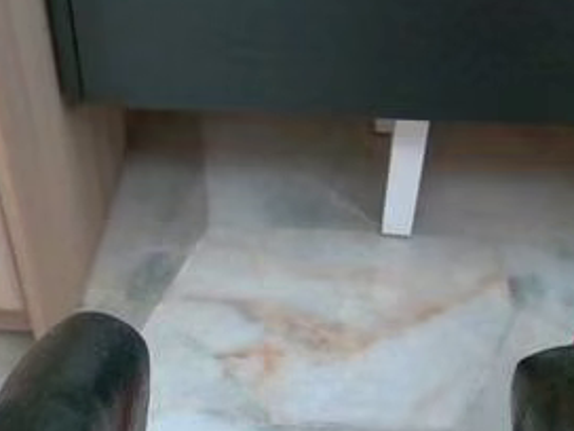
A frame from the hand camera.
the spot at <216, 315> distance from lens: 94 centimetres.
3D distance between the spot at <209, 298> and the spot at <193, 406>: 15 centimetres.
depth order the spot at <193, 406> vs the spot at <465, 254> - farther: The spot at <465, 254>.
